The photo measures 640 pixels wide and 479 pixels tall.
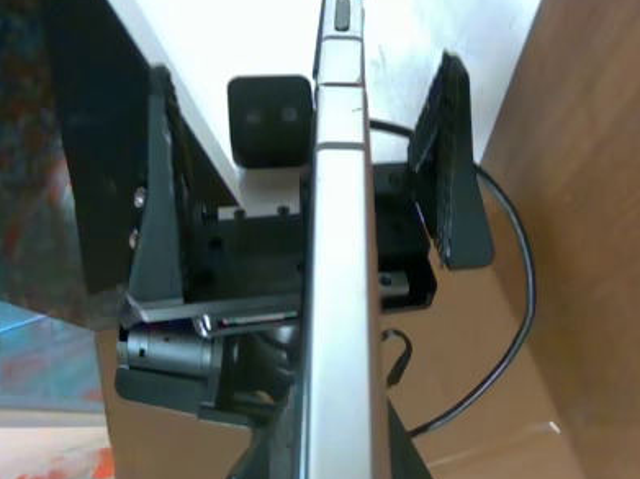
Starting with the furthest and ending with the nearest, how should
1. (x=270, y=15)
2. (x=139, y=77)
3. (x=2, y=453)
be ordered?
(x=2, y=453), (x=139, y=77), (x=270, y=15)

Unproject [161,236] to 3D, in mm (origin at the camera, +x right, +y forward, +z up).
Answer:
(-53, 181, 1)

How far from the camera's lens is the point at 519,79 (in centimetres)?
61.8

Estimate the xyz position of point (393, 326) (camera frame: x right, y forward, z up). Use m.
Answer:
(0.129, 0.927, -0.150)

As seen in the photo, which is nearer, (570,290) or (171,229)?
(171,229)

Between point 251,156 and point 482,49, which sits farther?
point 482,49

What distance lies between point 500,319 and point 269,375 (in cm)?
70.6

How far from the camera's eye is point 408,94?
1.994 ft

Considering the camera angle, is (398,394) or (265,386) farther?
(398,394)

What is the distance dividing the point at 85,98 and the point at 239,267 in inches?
41.78

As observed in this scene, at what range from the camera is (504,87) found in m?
0.650

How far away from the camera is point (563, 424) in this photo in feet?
2.813

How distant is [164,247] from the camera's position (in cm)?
18.3

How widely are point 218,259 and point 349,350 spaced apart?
0.483 feet

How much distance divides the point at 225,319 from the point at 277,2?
1.042 ft

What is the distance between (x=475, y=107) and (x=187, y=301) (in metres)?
0.578

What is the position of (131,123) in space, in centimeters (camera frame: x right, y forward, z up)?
(-38.4, 109.6, 23.9)

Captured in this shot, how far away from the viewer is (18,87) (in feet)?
5.329

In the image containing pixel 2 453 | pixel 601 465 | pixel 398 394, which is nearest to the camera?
pixel 601 465

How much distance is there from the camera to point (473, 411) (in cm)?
88.2

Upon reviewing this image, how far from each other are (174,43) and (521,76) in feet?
1.301

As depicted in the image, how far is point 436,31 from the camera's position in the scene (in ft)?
1.698

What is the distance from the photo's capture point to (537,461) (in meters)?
0.845
